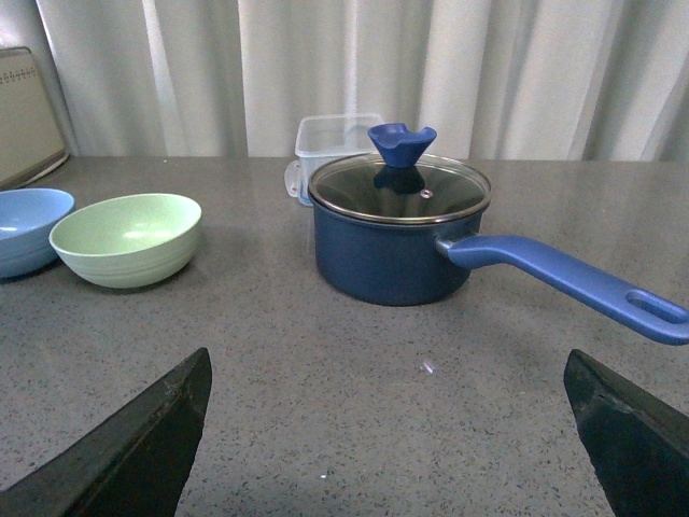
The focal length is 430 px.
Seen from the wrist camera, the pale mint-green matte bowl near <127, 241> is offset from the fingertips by 25 cm to the left.
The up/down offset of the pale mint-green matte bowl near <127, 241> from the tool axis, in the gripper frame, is 14 cm down.
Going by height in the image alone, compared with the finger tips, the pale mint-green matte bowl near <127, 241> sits higher.
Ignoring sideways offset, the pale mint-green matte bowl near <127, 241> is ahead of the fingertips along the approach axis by 34 cm.
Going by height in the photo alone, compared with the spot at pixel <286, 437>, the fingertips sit higher.
